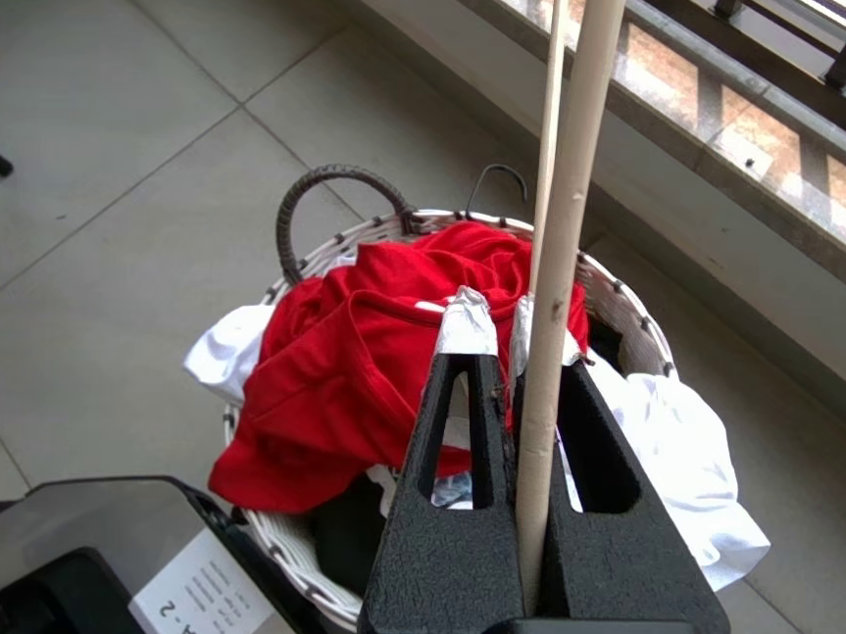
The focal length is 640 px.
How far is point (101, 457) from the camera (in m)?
0.88
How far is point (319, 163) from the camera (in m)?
1.01
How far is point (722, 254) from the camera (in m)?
0.75
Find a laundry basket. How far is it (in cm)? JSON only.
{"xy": [281, 531], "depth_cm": 50.6}
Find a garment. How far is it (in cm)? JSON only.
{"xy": [333, 387], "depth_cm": 43.7}
